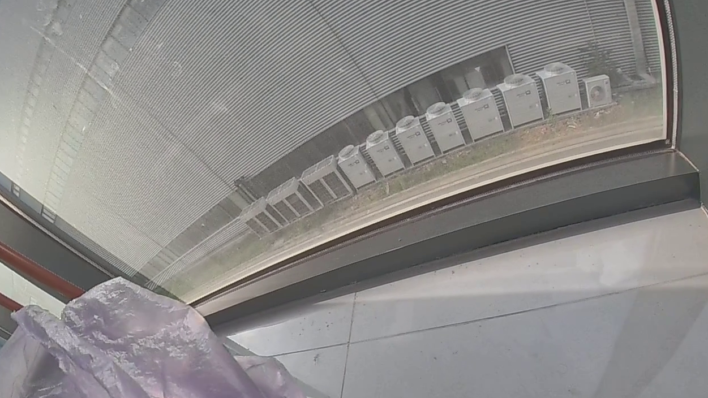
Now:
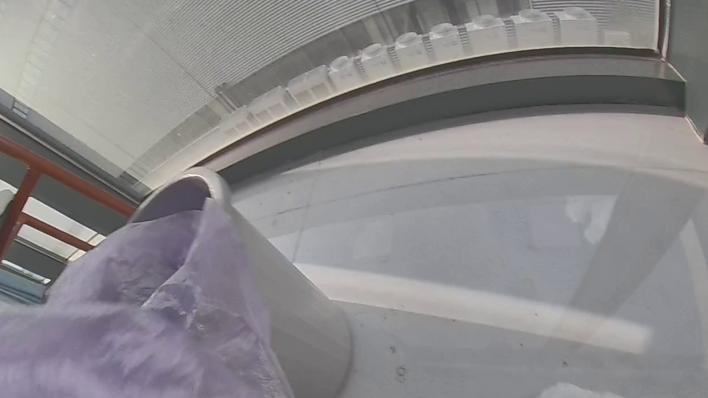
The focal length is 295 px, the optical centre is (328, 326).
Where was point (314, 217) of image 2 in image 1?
[356, 357]
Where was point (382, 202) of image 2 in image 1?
[423, 344]
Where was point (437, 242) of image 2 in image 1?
[482, 390]
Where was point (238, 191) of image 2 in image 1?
[275, 317]
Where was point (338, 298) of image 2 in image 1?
out of view
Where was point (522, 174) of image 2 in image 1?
[557, 309]
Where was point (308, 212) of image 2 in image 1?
[349, 351]
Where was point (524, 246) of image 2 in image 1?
[566, 390]
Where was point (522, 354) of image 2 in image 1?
out of view
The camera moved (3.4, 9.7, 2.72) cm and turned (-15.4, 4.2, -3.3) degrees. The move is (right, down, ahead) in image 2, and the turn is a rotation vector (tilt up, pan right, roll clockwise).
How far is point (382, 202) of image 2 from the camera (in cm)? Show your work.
In image 1: (423, 344)
Lens distortion: too large to triangulate
Estimated depth ≈ 39.8 cm
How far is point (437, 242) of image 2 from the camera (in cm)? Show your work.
In image 1: (482, 390)
Lens distortion: too large to triangulate
Estimated depth ≈ 33.8 cm
